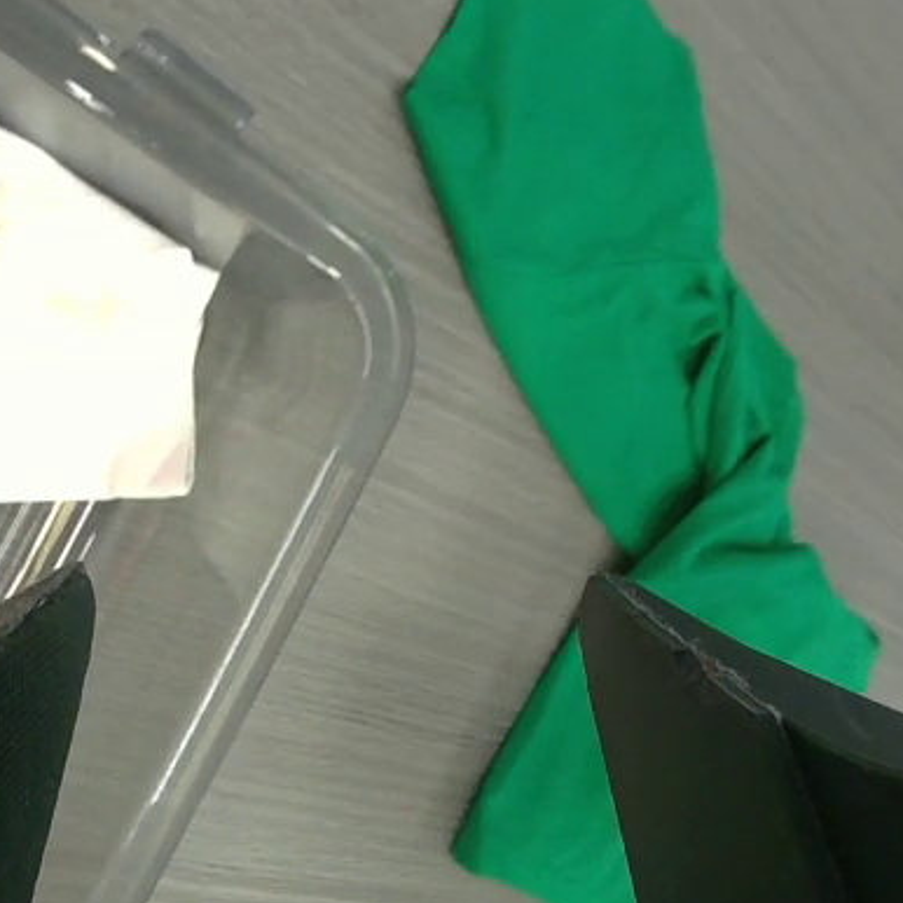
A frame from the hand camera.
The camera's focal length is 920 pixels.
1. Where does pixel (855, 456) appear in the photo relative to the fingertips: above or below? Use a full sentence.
In the photo, pixel (855, 456) is above the fingertips.
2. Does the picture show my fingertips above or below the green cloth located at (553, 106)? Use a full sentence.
The fingertips appear below the green cloth located at (553, 106) in the picture.
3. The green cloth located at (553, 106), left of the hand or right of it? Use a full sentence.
To bring the tool in line with the green cloth located at (553, 106), nudge it right.
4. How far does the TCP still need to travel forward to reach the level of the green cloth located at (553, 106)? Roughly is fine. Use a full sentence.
Along the tool axis, the green cloth located at (553, 106) sits beyond the tool tip by 29 cm.
